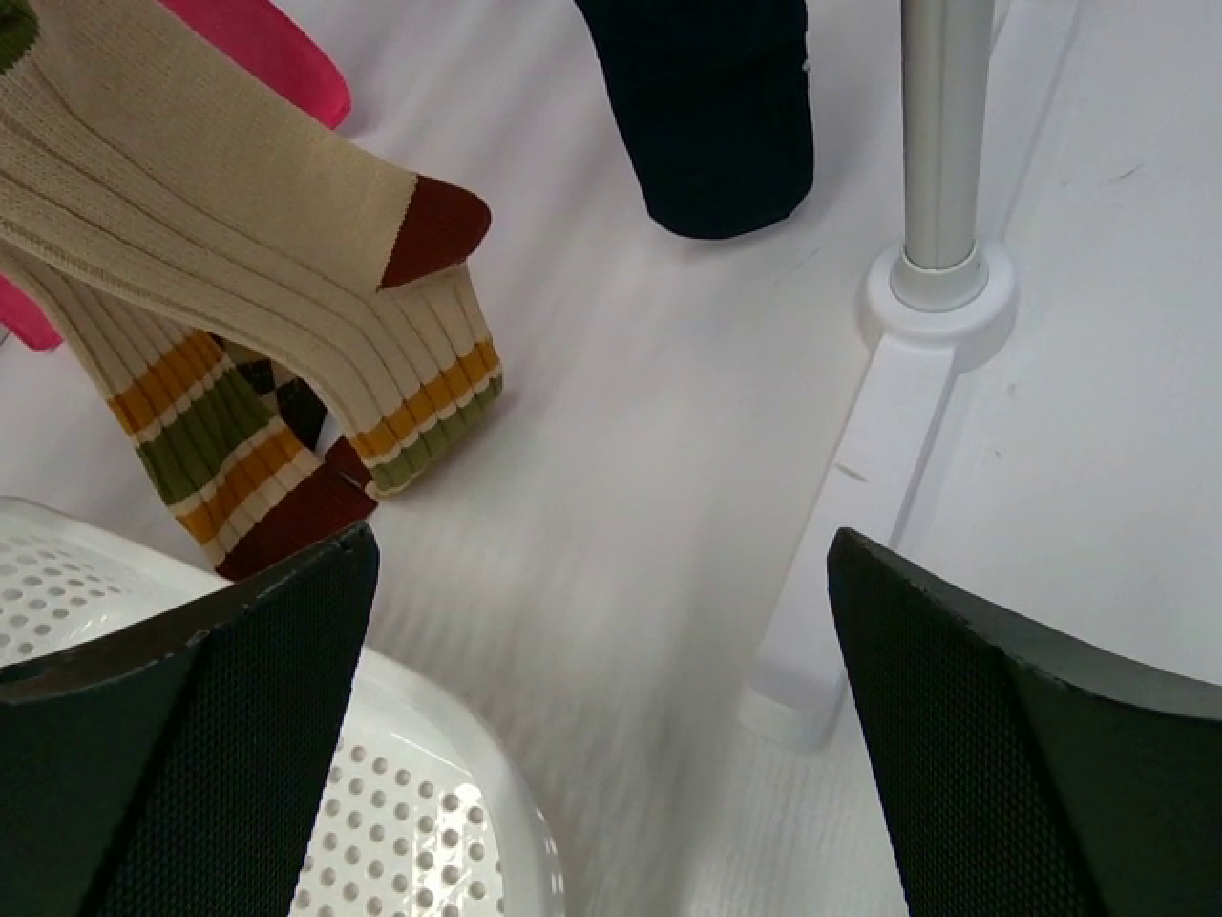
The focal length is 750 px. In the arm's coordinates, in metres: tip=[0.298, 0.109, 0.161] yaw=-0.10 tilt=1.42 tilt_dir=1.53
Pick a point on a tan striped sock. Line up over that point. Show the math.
Tan striped sock: at (163, 176)
Where the gripper would land: (731, 705)
Offset right in the picture ≈ -0.100 m
Offset up in the picture ≈ 0.092 m
Picture right, in the arm's axes = (cos(yaw), sin(yaw)) = (cos(-0.10), sin(-0.10)) = (0.995, -0.100)
Picture up, in the arm's axes = (-sin(yaw), cos(yaw)) = (0.100, 0.995)
Move = offset right * picture right + offset up * picture up = -0.100 * (0.995, -0.100) + 0.092 * (0.100, 0.995) = (-0.090, 0.102) m
Target = tip + move = (0.298, 0.109) + (-0.090, 0.102) = (0.208, 0.211) m
Distance to move = sqrt((-0.090)^2 + 0.102^2) = 0.136 m
Lined up to begin with (within 0.02 m)? 0.136 >= 0.02, so no
